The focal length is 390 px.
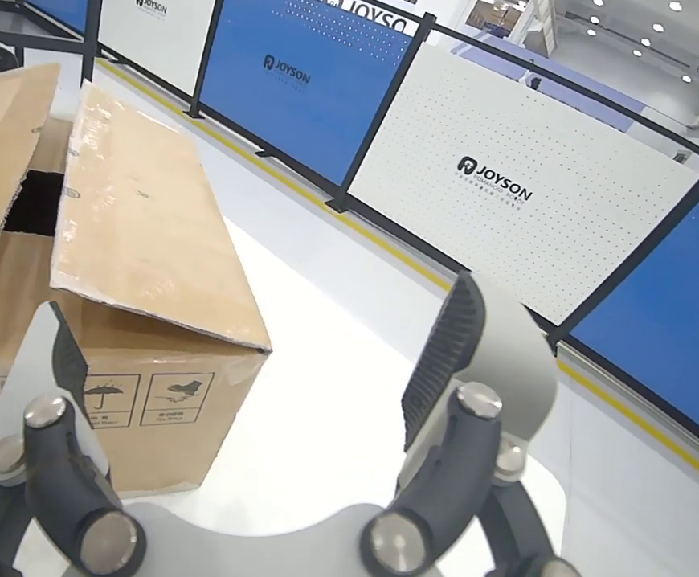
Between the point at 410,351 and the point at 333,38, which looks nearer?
the point at 410,351

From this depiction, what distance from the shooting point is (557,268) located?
7.448ft

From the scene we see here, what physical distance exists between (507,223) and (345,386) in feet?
6.864

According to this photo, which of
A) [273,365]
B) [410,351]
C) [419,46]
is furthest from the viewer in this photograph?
[419,46]

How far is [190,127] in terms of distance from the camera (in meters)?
2.485

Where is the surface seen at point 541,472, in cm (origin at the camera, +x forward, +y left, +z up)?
(50.8, -21.8, -21.6)

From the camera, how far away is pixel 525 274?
7.707 ft

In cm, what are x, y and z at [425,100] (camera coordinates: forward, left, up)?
(227.4, -42.9, 105.4)

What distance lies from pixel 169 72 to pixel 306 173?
147.8 centimetres

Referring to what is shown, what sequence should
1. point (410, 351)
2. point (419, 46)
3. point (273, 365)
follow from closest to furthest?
point (273, 365), point (410, 351), point (419, 46)

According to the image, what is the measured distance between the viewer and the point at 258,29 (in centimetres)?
251.9

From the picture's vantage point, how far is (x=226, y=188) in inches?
78.88

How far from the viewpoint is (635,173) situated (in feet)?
6.550

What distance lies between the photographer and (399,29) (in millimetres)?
2227

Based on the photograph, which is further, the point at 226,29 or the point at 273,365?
the point at 226,29

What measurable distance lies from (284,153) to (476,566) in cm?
273.3

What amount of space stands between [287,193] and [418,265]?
2.896 feet

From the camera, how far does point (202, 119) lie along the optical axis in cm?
272.3

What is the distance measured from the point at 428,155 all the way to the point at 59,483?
2487 mm

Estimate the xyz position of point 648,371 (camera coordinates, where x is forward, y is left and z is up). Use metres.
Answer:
(2.234, -1.493, -0.426)

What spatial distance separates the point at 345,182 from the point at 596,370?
5.826 feet

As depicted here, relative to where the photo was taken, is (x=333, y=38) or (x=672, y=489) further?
(x=333, y=38)

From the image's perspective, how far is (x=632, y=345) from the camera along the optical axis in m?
2.231
